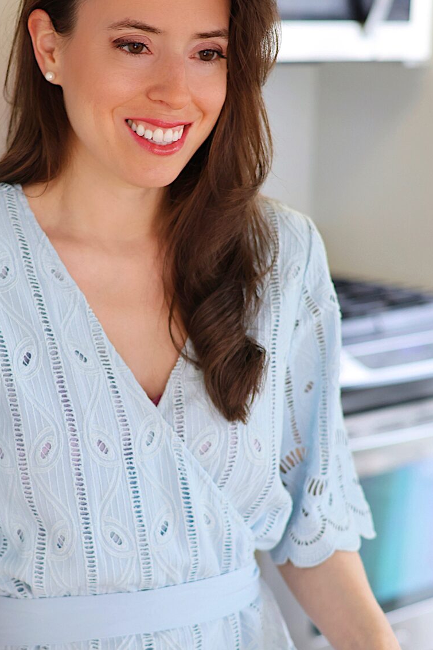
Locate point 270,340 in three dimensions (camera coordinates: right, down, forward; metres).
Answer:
(0.06, 0.02, 1.35)

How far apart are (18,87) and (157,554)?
499mm

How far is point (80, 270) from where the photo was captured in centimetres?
128

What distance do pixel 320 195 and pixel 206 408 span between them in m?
1.99

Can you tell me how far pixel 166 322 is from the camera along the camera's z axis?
1324 mm

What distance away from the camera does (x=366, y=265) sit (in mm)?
3106

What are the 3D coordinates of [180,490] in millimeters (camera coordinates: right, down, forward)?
(-34, 159, 1237)

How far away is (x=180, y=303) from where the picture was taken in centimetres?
133

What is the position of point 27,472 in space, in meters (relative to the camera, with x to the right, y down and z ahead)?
(-0.18, 0.14, 1.21)

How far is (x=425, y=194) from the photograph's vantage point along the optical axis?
2.95m

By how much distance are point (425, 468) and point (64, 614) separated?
149cm

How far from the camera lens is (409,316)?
2.65 metres

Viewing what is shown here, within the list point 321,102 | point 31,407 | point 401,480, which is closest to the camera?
point 31,407

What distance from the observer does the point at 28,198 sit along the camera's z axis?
4.25 ft

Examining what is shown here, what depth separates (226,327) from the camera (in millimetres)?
1301

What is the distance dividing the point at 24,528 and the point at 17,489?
0.04 metres

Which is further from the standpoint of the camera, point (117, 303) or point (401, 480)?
point (401, 480)

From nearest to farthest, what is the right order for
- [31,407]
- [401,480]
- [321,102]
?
[31,407] → [401,480] → [321,102]

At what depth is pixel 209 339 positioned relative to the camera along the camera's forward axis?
1291mm

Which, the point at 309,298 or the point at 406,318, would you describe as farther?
the point at 406,318

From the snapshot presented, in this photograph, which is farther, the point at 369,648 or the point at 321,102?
the point at 321,102

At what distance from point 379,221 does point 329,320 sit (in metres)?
1.69

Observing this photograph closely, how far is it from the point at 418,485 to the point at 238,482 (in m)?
1.37
